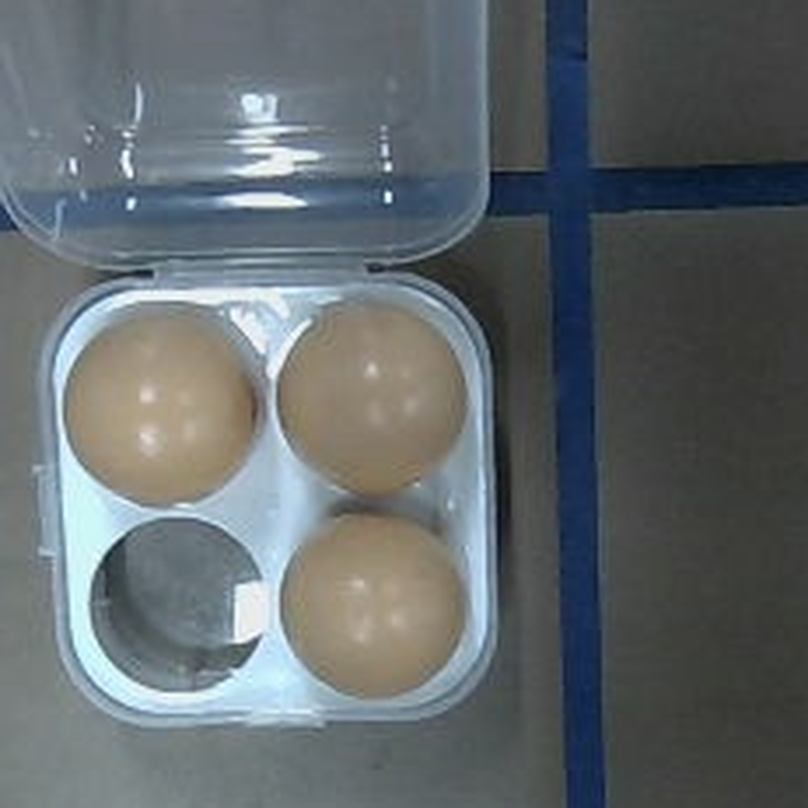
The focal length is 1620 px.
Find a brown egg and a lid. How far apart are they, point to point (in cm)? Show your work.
Brown egg: at (372, 585), depth ≈ 35.2 cm
Lid: at (211, 5), depth ≈ 38.4 cm
Difference across the image ≈ 14.4 cm
Depth difference = 38.4 - 35.2 = 3.2 cm
Total distance = sqrt(difference across the image^2 + depth difference^2) = sqrt(14.4^2 + 3.2^2) = 14.8 cm
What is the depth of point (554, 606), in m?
0.407
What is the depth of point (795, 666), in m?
0.410
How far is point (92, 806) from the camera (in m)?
0.414
